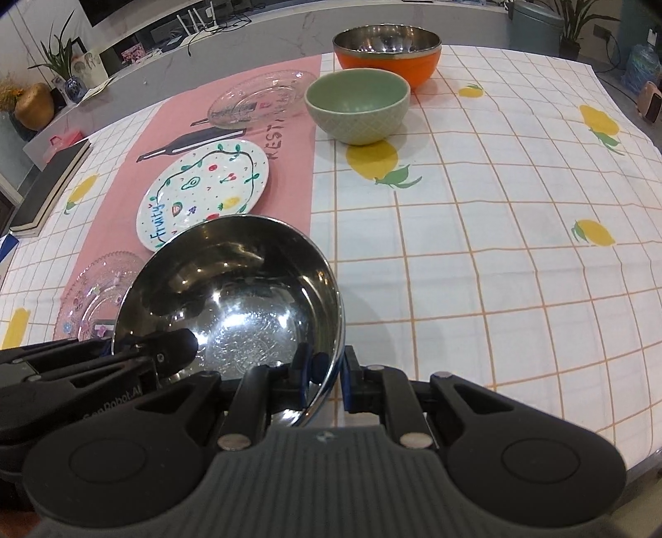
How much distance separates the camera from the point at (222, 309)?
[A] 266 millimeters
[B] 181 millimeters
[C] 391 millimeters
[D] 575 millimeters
B

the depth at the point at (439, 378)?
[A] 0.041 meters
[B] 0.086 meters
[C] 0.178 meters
B

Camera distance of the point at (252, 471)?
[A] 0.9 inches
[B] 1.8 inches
B

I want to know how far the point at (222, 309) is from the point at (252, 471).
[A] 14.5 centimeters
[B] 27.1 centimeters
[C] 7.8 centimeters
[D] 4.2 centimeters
A

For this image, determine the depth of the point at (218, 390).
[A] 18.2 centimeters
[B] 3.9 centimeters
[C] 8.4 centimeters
C

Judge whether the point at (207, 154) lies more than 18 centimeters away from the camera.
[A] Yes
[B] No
A

